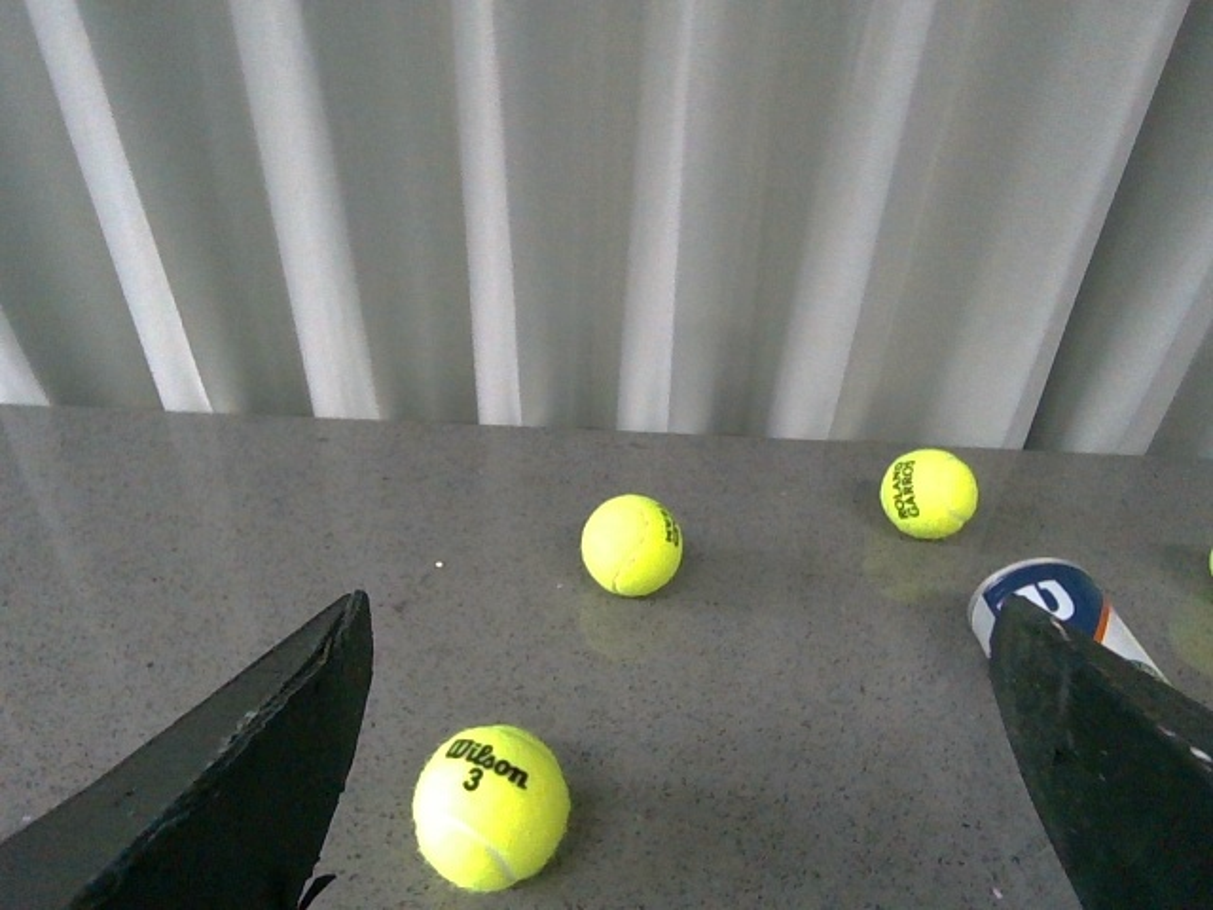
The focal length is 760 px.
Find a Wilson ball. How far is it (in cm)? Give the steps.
Location: (489, 808)
Edges: (412, 808), (571, 808)
Size in the image = 571 - 412 = 159 px
True size ≈ 6.9 cm
Depth = focal length × true size / size in the image = 760 × 6.9 / 159 = 33.0 cm
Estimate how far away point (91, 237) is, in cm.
63.7
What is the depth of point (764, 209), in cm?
62.3
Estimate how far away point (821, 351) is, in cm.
66.6
